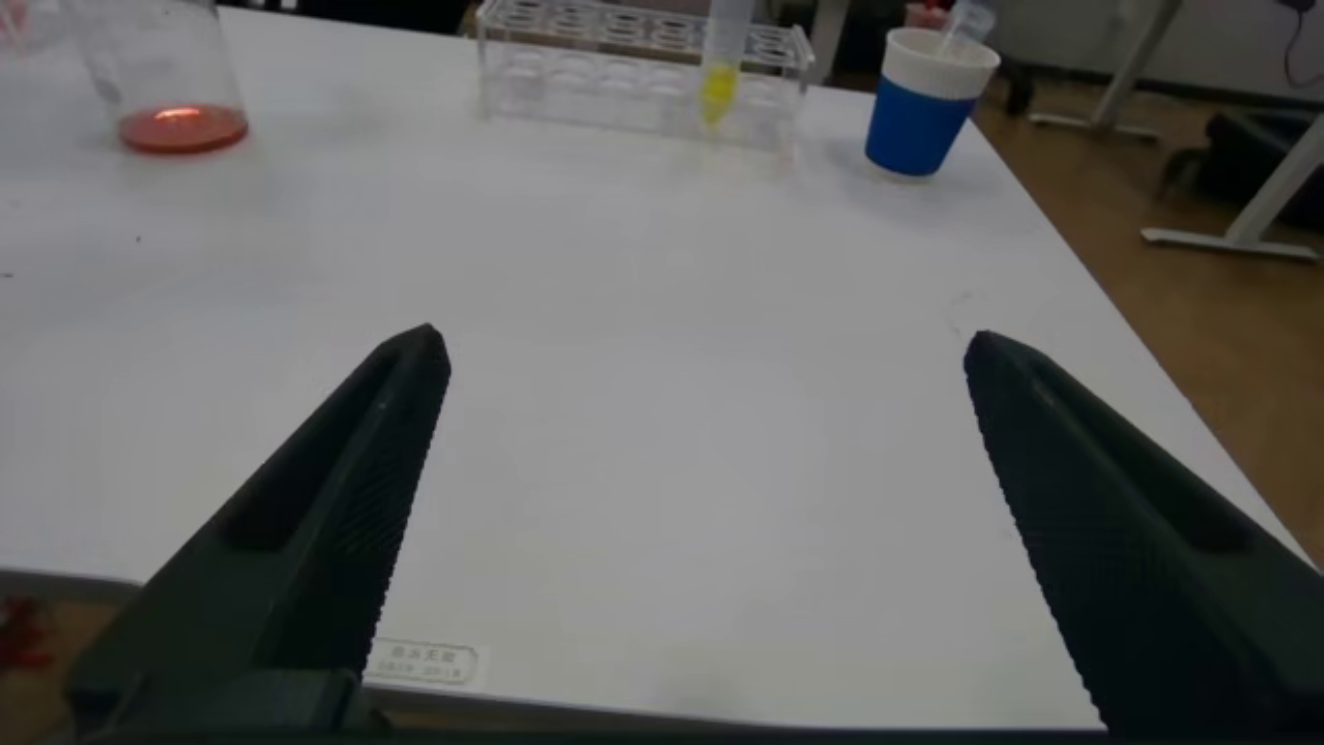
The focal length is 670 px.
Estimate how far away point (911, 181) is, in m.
0.51
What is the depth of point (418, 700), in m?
0.21
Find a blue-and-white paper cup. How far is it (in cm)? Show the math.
Location: (931, 85)
Edge pixels: (878, 91), (968, 116)
Apparent size = sqrt((968 - 878)^2 + (116 - 91)^2) = 93 px
Actual size: about 6.4 cm
Depth = focal length * actual size / apparent size = 670 * 6.4 / 93 = 46.1 cm
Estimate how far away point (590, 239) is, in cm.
40.5
